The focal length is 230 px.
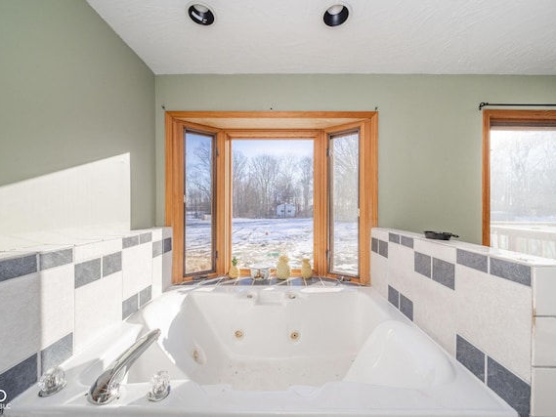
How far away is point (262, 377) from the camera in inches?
52.6

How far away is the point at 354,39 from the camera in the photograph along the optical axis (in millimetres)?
1303

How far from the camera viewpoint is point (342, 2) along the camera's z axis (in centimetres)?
107

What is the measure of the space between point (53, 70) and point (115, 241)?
745 mm

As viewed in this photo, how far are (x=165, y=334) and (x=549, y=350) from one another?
149 centimetres

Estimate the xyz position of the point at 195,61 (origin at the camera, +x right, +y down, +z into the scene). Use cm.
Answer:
(-54, -97, 150)

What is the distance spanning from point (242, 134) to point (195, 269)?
3.69 ft

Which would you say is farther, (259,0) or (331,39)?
(331,39)

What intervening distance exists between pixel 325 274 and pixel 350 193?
2.19ft

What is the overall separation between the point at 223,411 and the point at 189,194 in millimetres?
1399

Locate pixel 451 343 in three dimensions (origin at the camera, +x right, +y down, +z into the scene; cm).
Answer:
(71, 55, 94)

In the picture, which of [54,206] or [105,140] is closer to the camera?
[54,206]

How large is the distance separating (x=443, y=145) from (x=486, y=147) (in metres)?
0.30

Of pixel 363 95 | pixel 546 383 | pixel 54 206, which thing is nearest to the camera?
pixel 546 383

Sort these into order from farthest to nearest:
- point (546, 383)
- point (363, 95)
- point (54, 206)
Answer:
point (363, 95) → point (54, 206) → point (546, 383)

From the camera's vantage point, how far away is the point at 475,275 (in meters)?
0.84

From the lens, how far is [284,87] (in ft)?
5.34

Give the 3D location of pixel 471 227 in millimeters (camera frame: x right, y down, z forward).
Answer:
(1372, 133, 1617)

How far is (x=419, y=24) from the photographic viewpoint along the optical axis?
1203mm

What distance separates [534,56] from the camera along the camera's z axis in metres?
1.43

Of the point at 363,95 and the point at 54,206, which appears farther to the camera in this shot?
the point at 363,95

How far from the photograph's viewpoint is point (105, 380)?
2.09 feet

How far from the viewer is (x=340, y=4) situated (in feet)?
3.54
